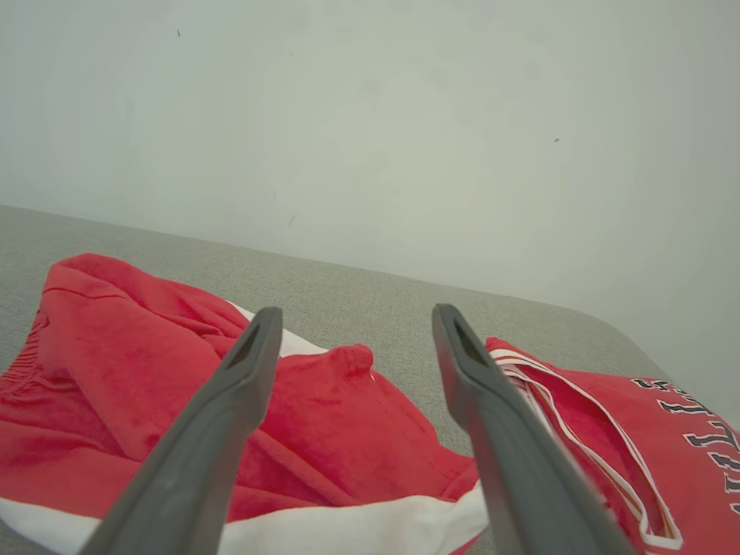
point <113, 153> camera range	23.9 inches
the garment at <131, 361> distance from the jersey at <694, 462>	14.1 inches
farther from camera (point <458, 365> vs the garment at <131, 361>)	The garment at <131, 361>
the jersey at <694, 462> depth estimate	9.3 inches
